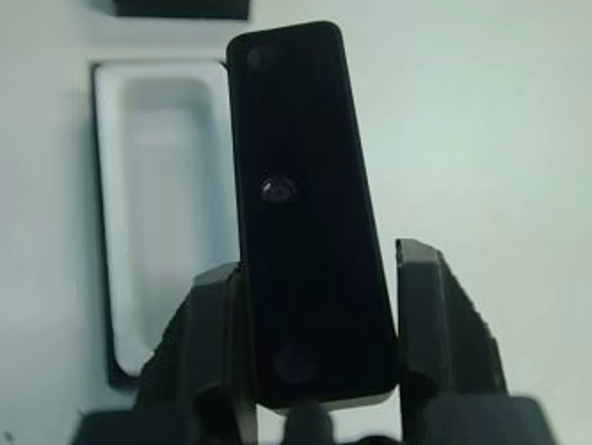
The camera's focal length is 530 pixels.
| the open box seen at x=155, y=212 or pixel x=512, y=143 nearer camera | the open box seen at x=155, y=212 |
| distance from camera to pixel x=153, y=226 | 18.4 centimeters |
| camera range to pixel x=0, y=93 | 20.2 centimeters |
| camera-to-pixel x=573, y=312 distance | 19.3 centimeters |
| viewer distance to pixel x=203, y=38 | 22.1 centimeters |
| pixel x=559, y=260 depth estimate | 20.1 centimeters |
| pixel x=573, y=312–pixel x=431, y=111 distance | 9.8 centimeters |
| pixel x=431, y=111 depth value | 22.1 centimeters |
